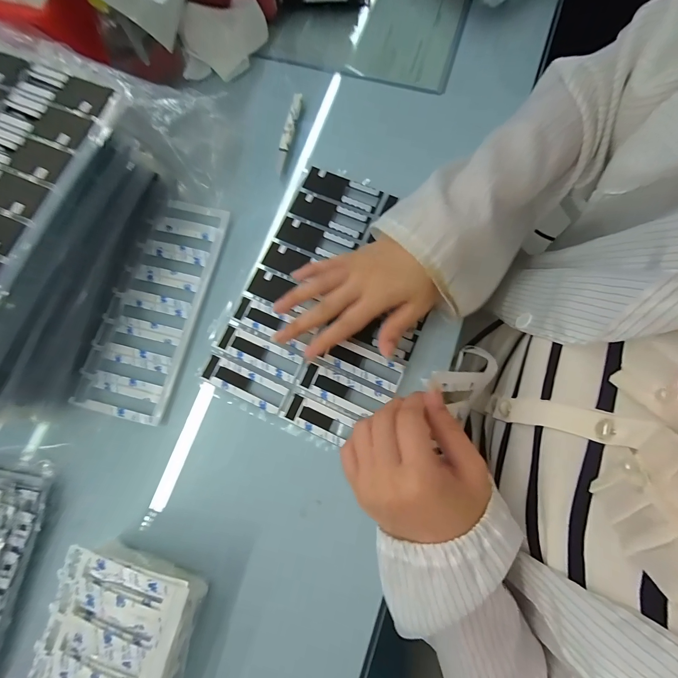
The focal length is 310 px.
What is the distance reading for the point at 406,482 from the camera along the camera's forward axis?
0.626 ft

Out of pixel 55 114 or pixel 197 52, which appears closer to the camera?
pixel 55 114

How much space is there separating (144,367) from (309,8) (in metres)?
0.47

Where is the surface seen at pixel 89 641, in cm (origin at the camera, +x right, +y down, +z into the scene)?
(-18.8, 22.8, 23.5)

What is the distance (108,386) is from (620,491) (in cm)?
41.1

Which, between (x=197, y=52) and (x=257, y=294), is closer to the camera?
(x=257, y=294)

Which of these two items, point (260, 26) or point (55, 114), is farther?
point (260, 26)

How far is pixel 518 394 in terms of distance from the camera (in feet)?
0.91

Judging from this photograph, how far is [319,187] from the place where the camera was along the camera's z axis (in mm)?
340

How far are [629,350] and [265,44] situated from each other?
19.85 inches

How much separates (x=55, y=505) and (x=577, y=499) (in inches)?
16.96

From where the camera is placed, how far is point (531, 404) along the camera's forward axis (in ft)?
0.84

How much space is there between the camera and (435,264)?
252 mm

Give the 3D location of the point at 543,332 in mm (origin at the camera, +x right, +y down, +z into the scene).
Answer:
(175, -6, 266)

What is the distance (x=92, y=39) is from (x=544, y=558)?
0.63 meters

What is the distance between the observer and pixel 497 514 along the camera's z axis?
7.90 inches

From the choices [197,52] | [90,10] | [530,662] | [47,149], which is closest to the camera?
[530,662]

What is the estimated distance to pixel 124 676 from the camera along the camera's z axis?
0.23 metres

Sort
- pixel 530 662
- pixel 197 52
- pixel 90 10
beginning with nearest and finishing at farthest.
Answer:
1. pixel 530 662
2. pixel 90 10
3. pixel 197 52

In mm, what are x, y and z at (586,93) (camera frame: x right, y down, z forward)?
(200, -198, 252)

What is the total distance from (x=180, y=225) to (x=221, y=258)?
0.06 metres

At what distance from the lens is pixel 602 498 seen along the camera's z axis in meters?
0.19

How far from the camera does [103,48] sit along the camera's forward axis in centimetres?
34.4
